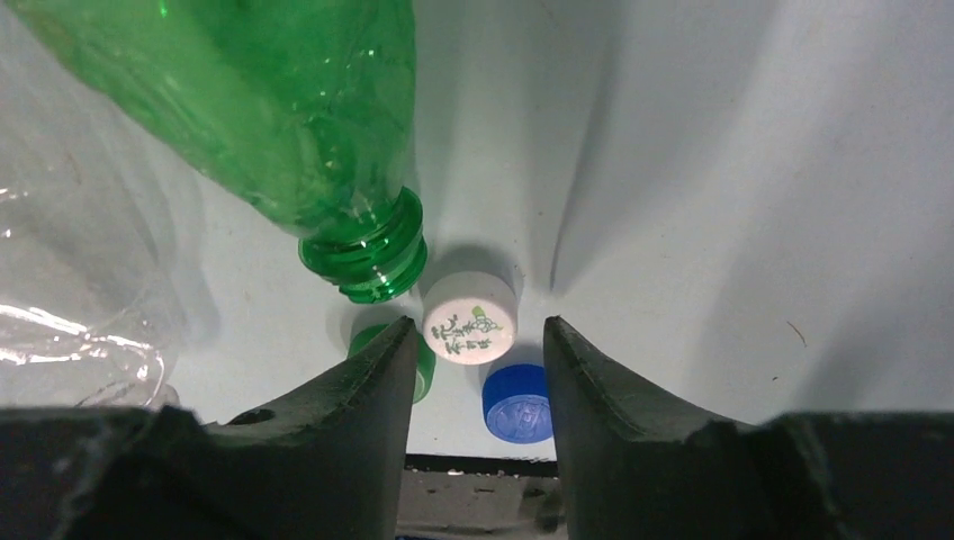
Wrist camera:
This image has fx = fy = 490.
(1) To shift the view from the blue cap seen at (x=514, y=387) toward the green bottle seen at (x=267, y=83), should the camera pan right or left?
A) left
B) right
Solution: A)
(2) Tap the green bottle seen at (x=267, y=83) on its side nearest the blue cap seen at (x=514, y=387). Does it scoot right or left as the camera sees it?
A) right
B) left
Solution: B)
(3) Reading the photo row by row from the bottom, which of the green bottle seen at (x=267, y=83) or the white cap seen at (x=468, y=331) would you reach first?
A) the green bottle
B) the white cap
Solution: B)
